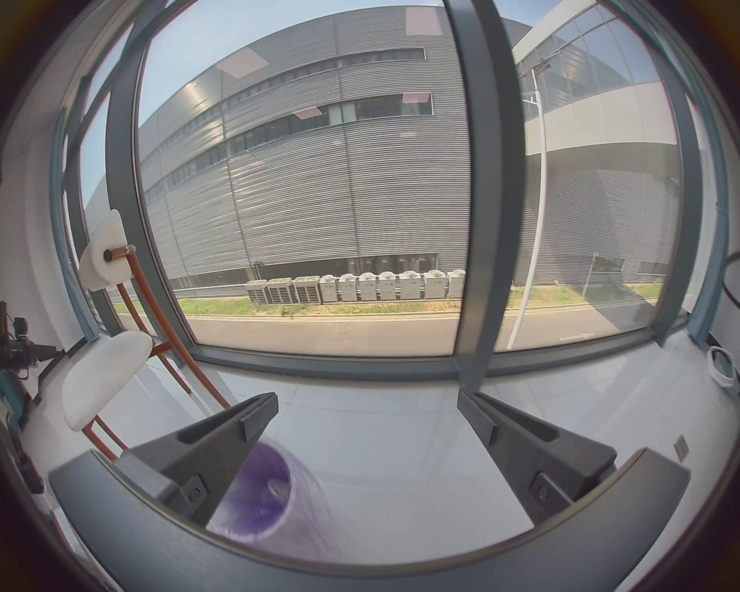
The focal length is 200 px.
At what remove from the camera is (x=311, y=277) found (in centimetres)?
64.9

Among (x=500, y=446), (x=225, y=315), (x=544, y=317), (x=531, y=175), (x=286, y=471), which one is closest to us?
(x=500, y=446)

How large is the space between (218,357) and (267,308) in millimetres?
435

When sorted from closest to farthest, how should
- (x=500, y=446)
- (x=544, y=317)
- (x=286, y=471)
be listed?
(x=500, y=446), (x=286, y=471), (x=544, y=317)

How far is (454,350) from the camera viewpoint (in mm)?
685

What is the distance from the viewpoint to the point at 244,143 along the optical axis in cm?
45.5

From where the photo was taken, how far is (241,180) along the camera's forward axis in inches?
20.14

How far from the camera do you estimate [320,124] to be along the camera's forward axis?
42.6 centimetres

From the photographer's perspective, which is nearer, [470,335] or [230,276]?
[470,335]

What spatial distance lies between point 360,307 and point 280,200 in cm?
42.5

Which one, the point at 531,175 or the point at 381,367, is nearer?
the point at 531,175

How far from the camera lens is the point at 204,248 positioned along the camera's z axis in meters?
0.648

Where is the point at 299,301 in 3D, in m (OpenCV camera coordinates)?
(-0.249, 0.016, 0.697)

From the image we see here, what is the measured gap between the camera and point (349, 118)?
0.415 meters

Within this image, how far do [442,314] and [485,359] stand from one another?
0.200m

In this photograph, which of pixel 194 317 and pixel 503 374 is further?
pixel 194 317

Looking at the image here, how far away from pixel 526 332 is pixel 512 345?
74mm

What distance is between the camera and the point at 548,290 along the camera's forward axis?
22.01 inches

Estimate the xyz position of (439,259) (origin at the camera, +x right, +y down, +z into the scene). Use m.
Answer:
(0.208, -0.109, 0.561)

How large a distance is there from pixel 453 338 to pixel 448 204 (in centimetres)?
45.1

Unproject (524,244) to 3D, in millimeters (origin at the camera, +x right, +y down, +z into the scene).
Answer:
(481, -162, 507)

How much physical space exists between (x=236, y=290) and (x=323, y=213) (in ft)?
1.619

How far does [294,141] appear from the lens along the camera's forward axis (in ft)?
1.478
